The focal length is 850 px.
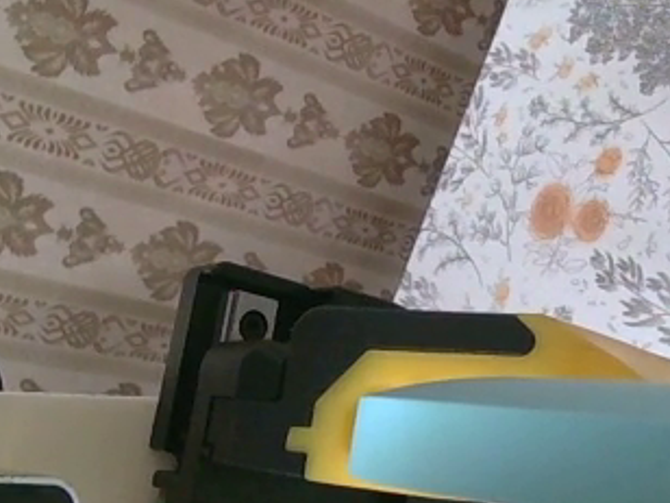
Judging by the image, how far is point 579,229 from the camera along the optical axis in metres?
0.53

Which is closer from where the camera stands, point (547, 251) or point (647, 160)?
point (647, 160)

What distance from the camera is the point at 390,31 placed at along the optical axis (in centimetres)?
72.0

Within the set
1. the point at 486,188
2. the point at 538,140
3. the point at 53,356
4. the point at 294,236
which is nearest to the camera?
the point at 538,140

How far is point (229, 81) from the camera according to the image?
68.2 cm

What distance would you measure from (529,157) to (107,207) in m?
0.32

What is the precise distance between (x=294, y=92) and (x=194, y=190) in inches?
4.45

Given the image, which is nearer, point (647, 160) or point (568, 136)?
point (647, 160)

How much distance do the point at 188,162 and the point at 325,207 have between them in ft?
0.41

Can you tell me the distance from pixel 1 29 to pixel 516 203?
0.38 metres

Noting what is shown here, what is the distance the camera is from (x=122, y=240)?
687 millimetres

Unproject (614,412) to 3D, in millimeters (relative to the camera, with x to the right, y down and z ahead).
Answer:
(24, 14, 71)

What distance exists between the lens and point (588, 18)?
1.896ft

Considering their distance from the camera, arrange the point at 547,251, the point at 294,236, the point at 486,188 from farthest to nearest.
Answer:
the point at 294,236 → the point at 486,188 → the point at 547,251

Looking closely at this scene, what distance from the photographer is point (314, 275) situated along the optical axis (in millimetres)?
759

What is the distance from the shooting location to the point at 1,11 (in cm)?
60.9

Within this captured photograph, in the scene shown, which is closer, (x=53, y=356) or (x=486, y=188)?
(x=486, y=188)

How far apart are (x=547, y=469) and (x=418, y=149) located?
70.2 centimetres

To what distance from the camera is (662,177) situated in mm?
484

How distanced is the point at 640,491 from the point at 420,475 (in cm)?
2.0

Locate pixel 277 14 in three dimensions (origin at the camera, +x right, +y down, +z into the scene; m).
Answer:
(-0.044, -0.188, 0.681)

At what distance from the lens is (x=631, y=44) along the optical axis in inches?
21.00

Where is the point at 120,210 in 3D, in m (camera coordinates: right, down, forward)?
(-0.162, -0.032, 0.680)
